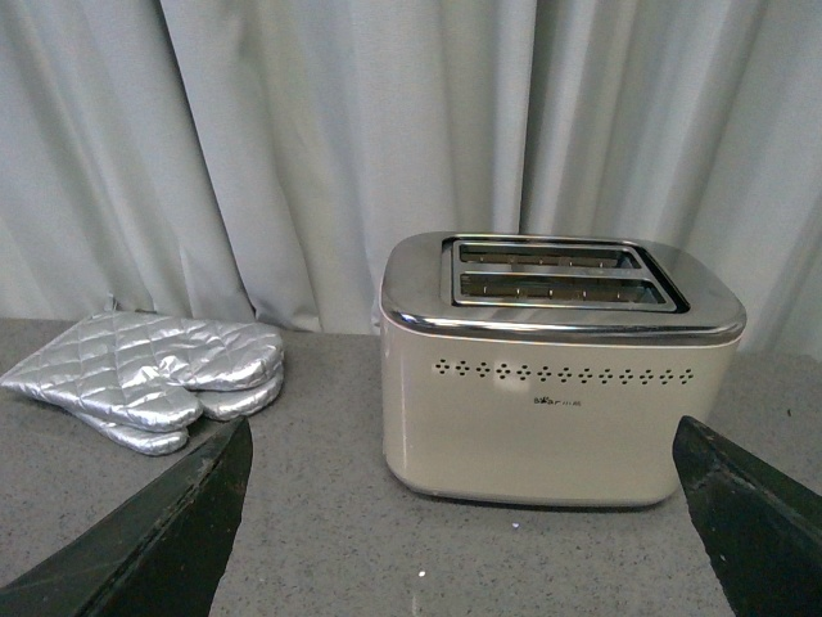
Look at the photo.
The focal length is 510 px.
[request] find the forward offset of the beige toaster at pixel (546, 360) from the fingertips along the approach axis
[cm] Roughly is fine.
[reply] Around 20 centimeters.
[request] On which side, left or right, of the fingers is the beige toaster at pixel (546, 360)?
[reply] Right.
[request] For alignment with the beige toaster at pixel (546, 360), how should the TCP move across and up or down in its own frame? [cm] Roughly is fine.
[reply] 8 centimeters right and 12 centimeters down.
